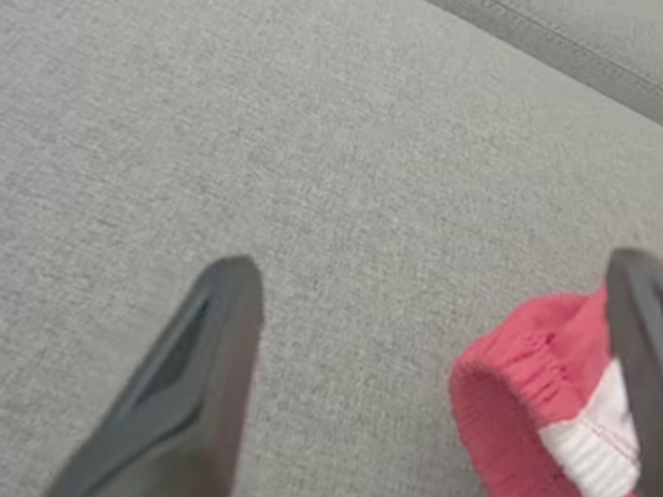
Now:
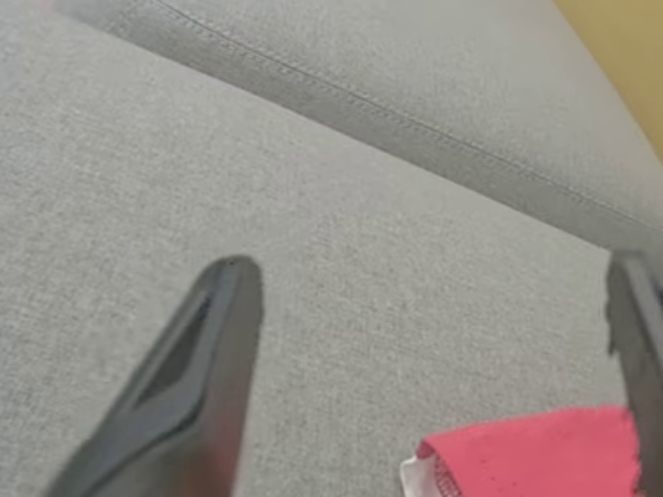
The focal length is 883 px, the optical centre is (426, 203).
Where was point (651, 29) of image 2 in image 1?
out of view
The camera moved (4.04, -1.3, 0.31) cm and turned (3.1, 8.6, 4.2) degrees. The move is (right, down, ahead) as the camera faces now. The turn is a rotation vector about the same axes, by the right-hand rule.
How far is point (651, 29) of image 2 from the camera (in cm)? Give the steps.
In image 1: out of view, so can't triangulate
Depth by eye ≈ 109.6 cm
